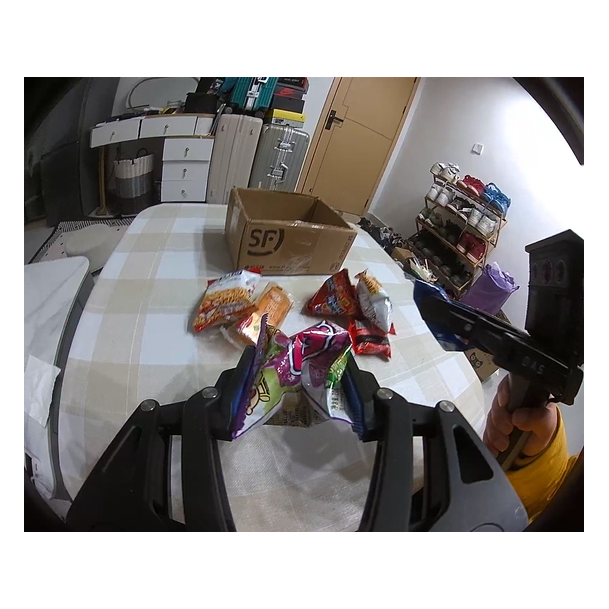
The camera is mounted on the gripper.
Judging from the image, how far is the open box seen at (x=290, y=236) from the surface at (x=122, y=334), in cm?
31.1

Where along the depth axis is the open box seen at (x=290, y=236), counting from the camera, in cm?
36.2

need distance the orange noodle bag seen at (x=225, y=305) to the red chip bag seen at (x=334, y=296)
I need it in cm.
17.6

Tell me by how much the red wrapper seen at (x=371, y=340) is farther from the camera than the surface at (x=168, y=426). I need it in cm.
26.5

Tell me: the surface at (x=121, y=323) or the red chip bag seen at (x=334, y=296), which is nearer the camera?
surface at (x=121, y=323)

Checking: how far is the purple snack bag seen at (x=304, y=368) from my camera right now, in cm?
10.2

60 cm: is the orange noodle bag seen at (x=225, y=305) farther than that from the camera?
No.

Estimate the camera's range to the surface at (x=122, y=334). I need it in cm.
22.3

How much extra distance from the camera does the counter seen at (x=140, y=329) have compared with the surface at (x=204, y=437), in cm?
18.7

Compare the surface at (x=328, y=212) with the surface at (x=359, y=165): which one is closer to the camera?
surface at (x=328, y=212)

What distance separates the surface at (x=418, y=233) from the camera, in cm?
222.4

